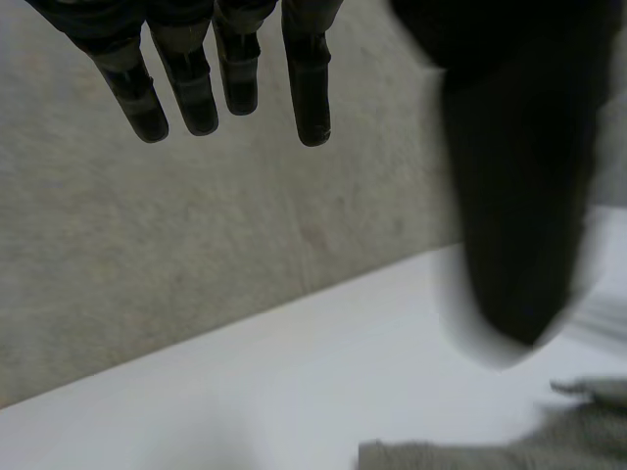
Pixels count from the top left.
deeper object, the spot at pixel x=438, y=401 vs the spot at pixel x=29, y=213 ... The spot at pixel x=29, y=213.
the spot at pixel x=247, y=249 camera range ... 64.2 cm.
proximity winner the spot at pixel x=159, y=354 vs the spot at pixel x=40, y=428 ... The spot at pixel x=40, y=428.
